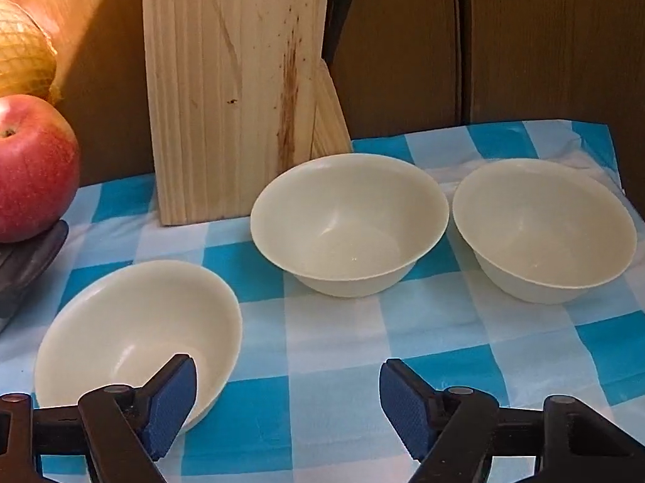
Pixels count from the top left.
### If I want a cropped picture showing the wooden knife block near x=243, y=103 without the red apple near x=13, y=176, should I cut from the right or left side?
left

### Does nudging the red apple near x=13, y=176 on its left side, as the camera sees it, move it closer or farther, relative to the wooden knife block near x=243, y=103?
closer

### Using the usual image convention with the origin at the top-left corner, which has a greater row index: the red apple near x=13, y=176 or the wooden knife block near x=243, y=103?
the red apple

